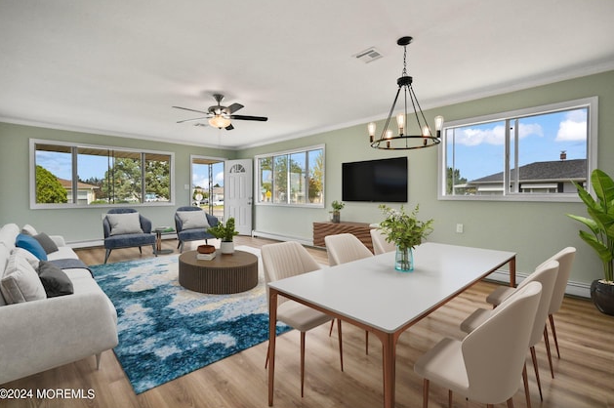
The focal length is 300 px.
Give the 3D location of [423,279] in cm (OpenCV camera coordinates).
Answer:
(69, 45, 179)

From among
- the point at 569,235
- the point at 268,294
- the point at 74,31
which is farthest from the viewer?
the point at 569,235

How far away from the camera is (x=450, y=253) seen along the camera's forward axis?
2526mm

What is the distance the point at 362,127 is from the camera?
5.63m

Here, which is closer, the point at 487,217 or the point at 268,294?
the point at 268,294

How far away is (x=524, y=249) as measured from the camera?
3824mm

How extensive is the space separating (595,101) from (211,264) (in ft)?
15.6

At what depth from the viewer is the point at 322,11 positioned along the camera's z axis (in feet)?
7.62

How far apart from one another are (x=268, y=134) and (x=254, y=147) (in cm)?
148

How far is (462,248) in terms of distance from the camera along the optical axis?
2.73 metres

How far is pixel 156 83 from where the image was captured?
12.5 feet

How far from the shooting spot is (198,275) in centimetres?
356

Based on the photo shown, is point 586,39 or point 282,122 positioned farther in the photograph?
point 282,122

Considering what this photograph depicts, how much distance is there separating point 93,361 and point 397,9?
135 inches

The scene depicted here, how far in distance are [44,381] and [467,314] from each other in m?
3.42

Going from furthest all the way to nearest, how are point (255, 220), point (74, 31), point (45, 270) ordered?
point (255, 220)
point (74, 31)
point (45, 270)

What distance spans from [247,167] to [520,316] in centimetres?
745

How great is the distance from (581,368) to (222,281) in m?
3.23

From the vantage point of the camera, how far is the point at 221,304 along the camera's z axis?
3234 millimetres

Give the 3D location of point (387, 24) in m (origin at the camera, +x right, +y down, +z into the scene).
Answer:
(0.66, -1.48, 2.49)

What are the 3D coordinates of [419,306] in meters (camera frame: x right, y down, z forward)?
(0.51, 0.47, 1.36)

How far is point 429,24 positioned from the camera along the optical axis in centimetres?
250

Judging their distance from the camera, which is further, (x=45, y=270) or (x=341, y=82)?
(x=341, y=82)
